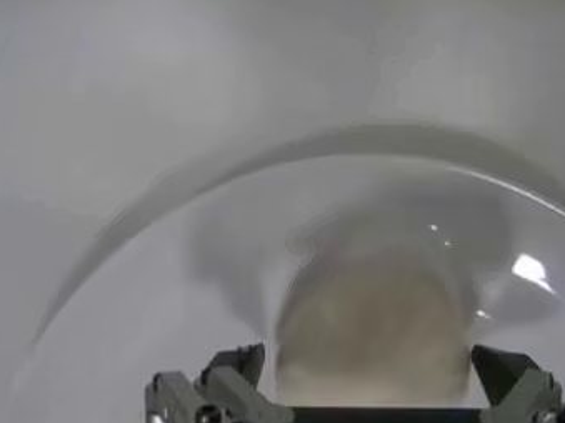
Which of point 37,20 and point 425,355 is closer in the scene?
point 425,355

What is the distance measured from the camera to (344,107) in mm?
255

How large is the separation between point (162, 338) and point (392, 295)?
0.334 feet

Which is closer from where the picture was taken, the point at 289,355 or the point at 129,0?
the point at 289,355

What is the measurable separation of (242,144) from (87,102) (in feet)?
0.246

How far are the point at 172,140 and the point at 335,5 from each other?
10.0 cm

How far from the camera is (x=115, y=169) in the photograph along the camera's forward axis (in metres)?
0.261

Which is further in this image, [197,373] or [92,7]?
[92,7]

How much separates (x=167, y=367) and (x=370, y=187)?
0.387ft

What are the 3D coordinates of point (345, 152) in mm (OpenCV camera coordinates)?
(30, -27, 252)

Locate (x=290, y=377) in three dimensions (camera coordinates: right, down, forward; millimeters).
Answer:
(4, 73, 239)

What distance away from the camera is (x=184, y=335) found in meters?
0.242

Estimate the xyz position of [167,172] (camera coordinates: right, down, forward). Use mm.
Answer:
(-52, -18, 259)

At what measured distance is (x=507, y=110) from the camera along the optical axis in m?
0.248

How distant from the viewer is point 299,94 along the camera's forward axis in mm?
258

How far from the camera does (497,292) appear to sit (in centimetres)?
22.9

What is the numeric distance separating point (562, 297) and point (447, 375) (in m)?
0.061

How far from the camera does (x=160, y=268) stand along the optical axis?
0.786ft

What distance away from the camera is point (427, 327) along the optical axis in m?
0.234

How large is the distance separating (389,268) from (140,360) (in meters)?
0.115

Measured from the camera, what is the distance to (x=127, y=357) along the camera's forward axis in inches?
9.50
